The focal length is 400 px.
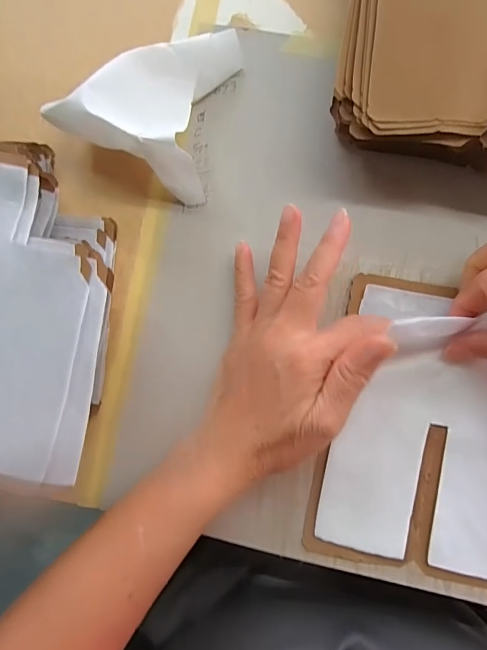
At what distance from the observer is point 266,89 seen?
0.973 ft

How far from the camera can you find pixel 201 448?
245 mm

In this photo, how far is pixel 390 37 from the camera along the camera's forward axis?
0.238 meters

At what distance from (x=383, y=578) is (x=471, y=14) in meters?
0.355

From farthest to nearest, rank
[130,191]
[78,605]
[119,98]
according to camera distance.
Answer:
[130,191], [119,98], [78,605]

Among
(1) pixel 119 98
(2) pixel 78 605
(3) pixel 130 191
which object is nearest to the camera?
(2) pixel 78 605

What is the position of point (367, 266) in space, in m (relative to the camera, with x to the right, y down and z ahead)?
(0.088, -0.041, 0.285)

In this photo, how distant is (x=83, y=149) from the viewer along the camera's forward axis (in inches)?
12.02

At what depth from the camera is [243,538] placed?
27.8cm

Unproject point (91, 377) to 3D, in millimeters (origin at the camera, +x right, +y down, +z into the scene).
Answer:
(-89, 31, 236)

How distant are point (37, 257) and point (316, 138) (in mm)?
206

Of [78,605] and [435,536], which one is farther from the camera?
[435,536]

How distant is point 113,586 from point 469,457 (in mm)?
238

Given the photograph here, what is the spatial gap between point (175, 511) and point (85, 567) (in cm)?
5.9

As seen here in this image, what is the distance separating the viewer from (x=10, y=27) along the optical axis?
31.0 centimetres

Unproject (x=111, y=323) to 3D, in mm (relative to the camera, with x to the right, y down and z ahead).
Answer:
(-97, -1, 295)

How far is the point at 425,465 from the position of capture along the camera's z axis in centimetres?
27.4

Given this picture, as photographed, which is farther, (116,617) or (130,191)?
(130,191)

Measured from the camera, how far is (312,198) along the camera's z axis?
29.2cm

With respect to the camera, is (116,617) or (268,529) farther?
(268,529)

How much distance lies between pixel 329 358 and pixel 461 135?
0.511 feet

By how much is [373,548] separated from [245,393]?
0.141m

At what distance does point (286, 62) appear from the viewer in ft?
0.969
